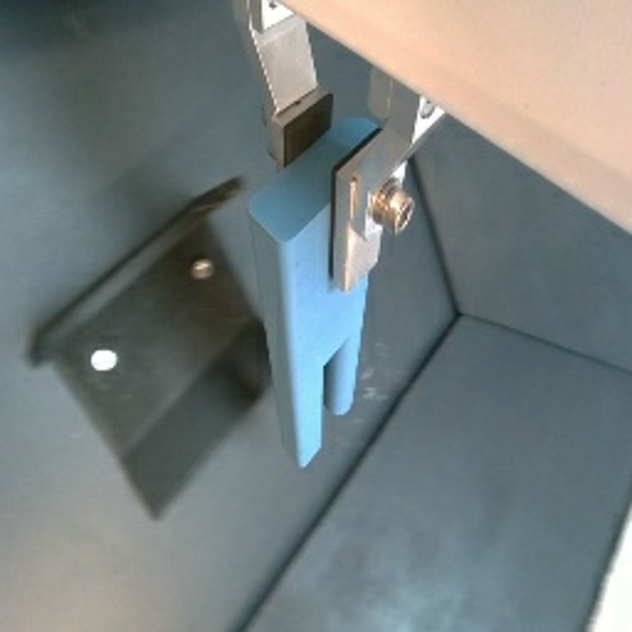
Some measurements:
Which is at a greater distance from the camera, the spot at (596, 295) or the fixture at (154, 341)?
the spot at (596, 295)
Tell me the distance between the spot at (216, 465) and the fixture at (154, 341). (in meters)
about 0.087 m
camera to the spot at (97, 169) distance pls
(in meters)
about 0.237 m
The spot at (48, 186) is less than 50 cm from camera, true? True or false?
true
